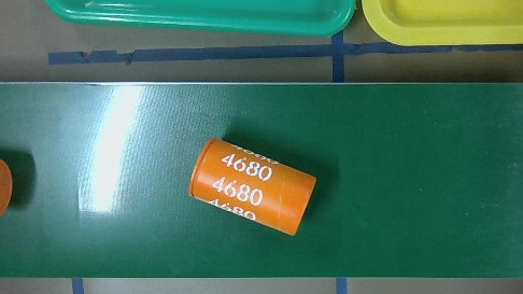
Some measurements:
How long is the cylinder @ column 235, row 179 at its longest point (inches)? -> 3.2 in
How wide do my fingers need to spread to hold the cylinder @ column 235, row 179 (inches)? -> 1.8 in
